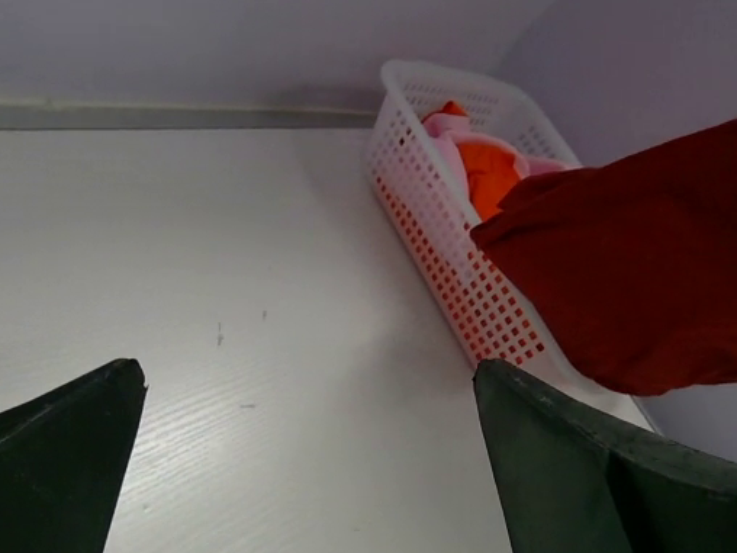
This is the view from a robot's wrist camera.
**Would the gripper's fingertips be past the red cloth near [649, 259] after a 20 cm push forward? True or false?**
true

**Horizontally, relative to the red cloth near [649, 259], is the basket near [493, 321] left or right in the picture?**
left

